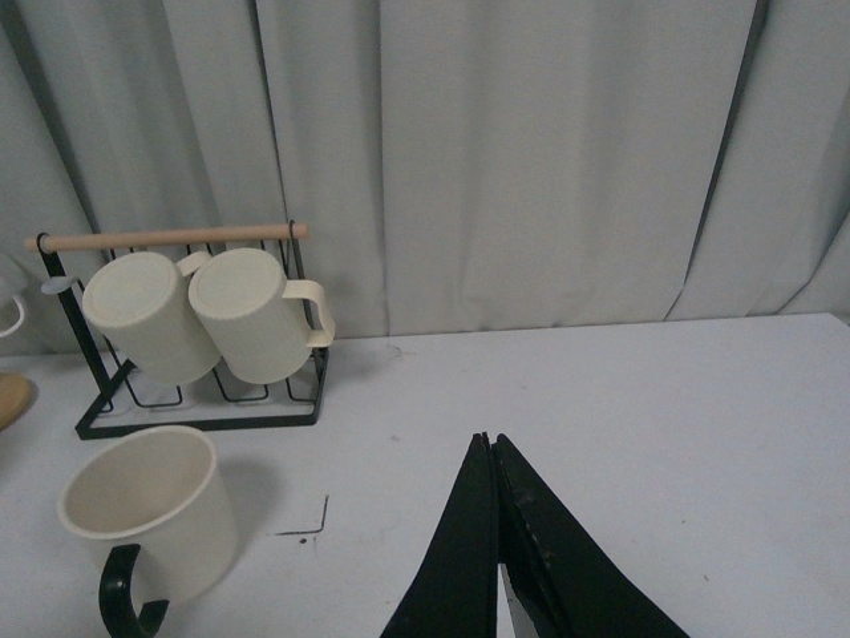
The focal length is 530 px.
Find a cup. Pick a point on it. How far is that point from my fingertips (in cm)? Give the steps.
Where the fingertips would meet: at (467, 444), depth: about 10.0 cm
Cup: at (149, 501), depth: about 38.8 cm
Ahead = object depth - fingertip depth = 38.8 - 10.0 = 28.8 cm
Right of the fingertips: about -21.2 cm
Down from the fingertips: about 10.8 cm
Distance = sqrt(ahead^2 + right^2 + down^2) = sqrt(28.8^2 + (-21.2)^2 + 10.8^2) = 37.4 cm
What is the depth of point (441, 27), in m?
0.43
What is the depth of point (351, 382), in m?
0.57
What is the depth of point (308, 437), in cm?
50.0
